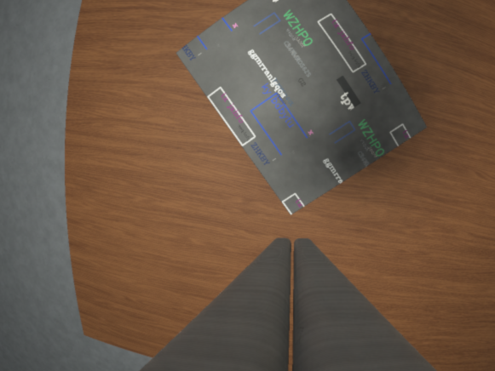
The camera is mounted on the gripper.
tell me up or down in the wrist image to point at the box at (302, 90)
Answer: up
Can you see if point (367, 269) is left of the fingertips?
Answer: no
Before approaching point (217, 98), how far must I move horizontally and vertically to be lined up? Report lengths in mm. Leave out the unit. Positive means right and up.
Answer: -92, +79
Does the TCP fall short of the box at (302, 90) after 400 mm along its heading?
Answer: no
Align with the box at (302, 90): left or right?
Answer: right
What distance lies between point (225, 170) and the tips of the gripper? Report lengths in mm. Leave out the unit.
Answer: 370
